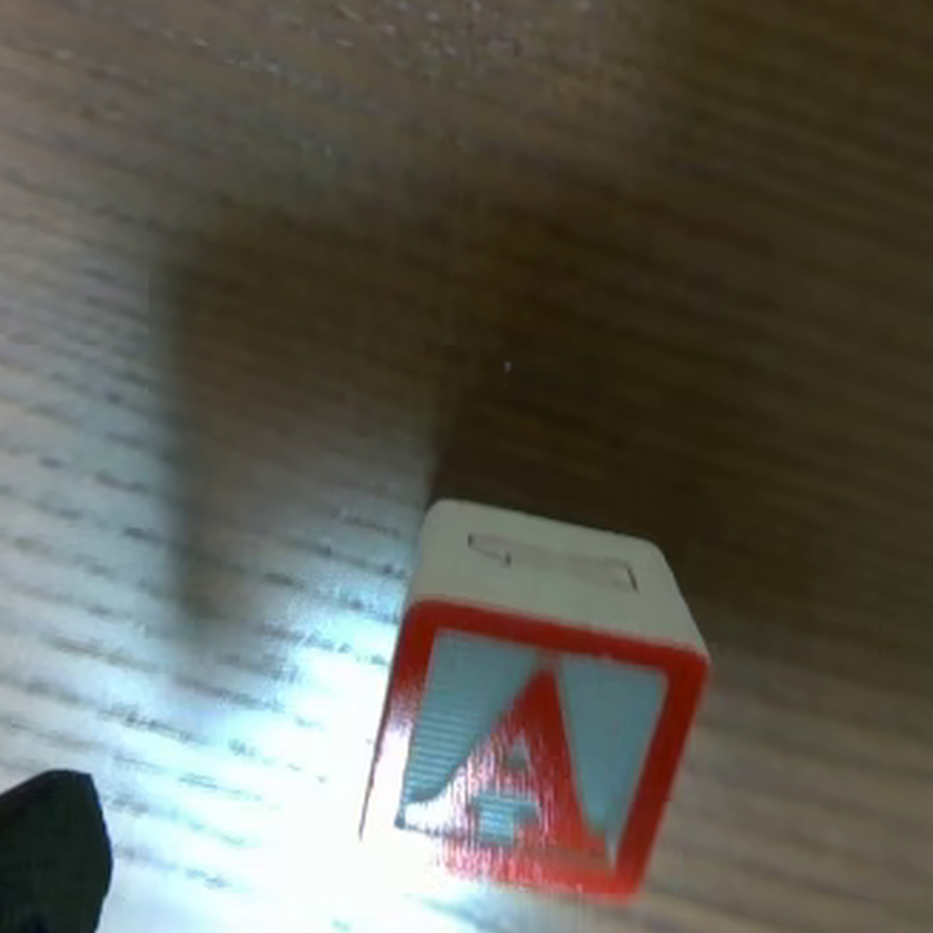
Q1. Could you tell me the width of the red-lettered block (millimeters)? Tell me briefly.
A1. Approximately 29 mm.

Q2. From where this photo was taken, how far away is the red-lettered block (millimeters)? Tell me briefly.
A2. That's 86 mm.

